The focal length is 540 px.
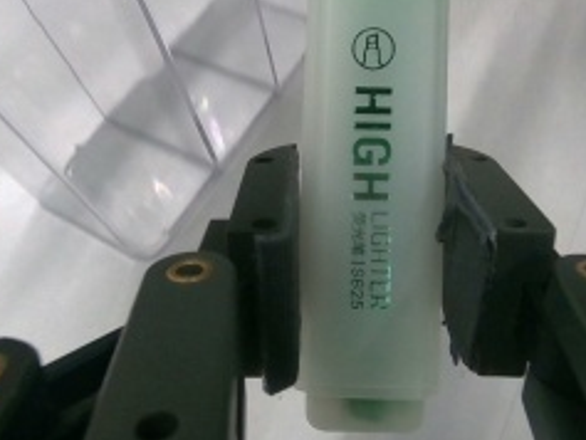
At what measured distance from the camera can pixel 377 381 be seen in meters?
0.079

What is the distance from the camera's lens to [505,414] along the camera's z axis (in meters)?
0.145

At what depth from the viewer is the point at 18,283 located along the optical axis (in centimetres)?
19.3

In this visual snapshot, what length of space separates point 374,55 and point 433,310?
0.039 meters

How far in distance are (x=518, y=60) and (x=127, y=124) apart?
5.81 inches

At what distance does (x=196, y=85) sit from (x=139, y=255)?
6.1 centimetres

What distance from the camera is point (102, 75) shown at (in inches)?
5.50

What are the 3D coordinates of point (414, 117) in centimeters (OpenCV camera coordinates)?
(1.8, -1.5, 8.0)

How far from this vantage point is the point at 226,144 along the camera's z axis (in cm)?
20.6

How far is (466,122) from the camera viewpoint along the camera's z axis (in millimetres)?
195

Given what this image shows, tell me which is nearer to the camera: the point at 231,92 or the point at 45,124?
the point at 45,124

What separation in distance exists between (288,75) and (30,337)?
13.5 cm

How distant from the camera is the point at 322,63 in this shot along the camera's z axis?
8.1cm

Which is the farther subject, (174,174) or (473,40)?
(473,40)

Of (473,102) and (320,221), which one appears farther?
(473,102)

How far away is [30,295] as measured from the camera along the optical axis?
190 millimetres

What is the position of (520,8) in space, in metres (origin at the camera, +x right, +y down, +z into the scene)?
(0.095, -0.088, 0.219)

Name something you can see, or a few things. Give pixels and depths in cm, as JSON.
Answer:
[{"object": "green highlighter", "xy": [374, 194], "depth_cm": 7.9}]
